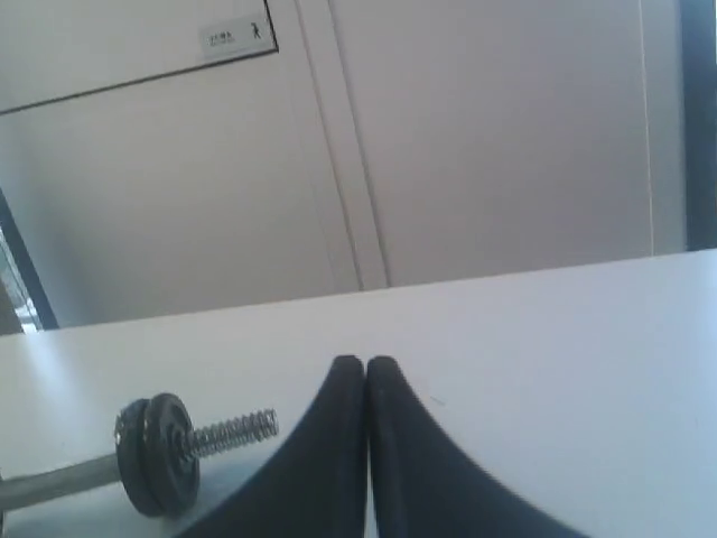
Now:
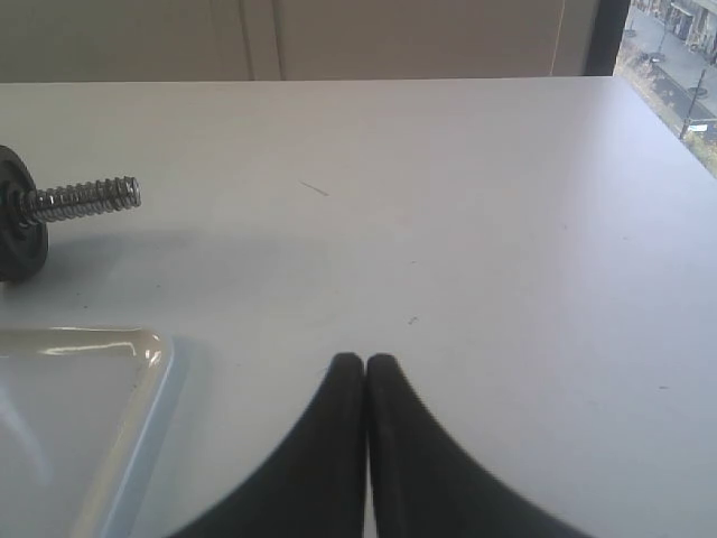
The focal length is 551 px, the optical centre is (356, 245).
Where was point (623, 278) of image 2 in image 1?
out of view
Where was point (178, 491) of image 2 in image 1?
out of view
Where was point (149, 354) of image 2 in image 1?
out of view
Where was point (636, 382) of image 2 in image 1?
out of view
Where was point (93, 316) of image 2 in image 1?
out of view
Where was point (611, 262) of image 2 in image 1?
out of view
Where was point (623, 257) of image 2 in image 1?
out of view
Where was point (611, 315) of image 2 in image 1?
out of view
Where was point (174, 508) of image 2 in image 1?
out of view
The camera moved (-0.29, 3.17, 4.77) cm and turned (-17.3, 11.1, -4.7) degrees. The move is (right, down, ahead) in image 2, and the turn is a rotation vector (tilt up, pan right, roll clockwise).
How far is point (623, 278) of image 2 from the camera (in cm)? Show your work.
In image 1: out of view, so can't triangulate
Depth ≈ 32.9 cm
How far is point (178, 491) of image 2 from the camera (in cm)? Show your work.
In image 1: out of view, so can't triangulate
Depth ≈ 22.5 cm
